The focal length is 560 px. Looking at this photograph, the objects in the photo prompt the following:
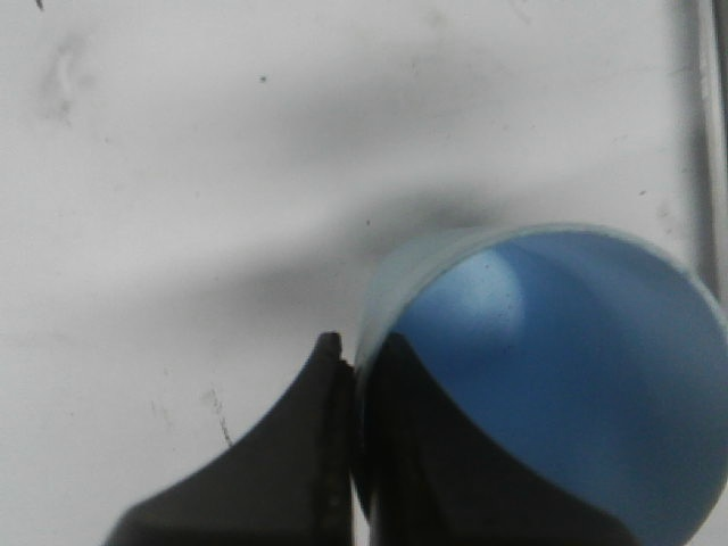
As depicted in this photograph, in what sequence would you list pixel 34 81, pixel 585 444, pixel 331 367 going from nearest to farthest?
pixel 331 367 < pixel 585 444 < pixel 34 81

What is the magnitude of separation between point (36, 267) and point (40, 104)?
58mm

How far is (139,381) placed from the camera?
0.698ft

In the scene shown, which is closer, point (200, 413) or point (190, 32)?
point (190, 32)

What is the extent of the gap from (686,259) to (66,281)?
0.765 ft

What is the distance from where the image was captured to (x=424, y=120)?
0.20m

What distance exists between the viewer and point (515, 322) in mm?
196

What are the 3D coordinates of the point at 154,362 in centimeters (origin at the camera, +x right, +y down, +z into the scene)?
(-8.0, 4.3, 21.2)

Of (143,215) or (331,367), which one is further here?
(143,215)

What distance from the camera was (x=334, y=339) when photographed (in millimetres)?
124

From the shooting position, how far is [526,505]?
64 millimetres

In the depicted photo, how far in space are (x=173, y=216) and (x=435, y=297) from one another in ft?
0.33

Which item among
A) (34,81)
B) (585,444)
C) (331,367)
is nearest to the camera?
(331,367)

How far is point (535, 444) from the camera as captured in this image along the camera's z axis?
0.17 metres

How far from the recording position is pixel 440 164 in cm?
20.7

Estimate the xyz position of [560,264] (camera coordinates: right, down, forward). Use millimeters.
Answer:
(63, 5, 182)

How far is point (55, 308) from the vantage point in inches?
8.15

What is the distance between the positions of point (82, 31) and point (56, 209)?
0.06 metres

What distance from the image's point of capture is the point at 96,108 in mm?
198

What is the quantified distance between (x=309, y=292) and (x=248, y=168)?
5.1cm

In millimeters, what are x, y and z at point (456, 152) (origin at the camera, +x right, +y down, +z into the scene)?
(34, -35, 207)

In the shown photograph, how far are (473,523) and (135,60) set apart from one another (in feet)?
0.62
